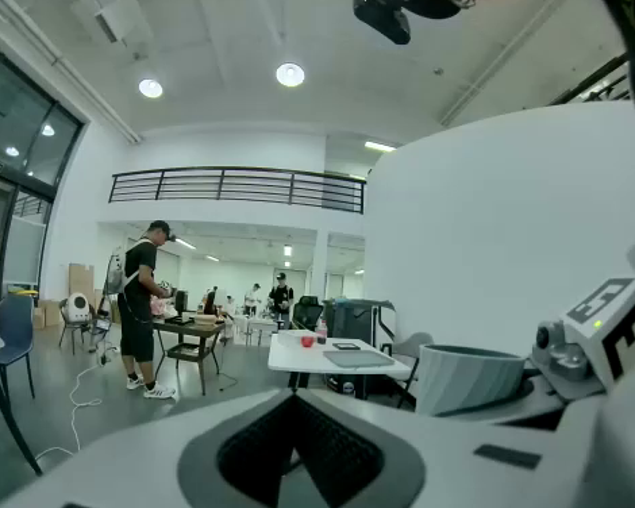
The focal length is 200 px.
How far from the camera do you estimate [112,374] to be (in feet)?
4.144

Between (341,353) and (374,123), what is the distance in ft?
16.879

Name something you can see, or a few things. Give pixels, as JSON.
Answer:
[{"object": "cup", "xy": [472, 377]}]

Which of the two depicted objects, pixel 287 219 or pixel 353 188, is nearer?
pixel 287 219

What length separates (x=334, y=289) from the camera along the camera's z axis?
7627 mm

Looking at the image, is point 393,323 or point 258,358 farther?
point 258,358

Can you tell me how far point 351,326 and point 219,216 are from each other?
3232 mm

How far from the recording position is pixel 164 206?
3658 mm

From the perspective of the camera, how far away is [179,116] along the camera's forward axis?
3860mm

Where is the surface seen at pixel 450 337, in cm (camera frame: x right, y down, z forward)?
(119.5, 68.4, 156.8)

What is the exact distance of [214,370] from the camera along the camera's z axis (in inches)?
80.25

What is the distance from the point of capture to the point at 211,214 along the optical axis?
376.5cm

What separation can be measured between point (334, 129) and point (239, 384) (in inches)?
207.42

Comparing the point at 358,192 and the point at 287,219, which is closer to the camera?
the point at 287,219

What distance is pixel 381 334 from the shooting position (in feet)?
7.027

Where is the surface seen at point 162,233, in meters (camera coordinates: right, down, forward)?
(-1.440, -0.247, 1.617)

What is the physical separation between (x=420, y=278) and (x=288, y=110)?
173.05 inches

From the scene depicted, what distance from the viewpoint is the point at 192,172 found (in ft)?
13.095
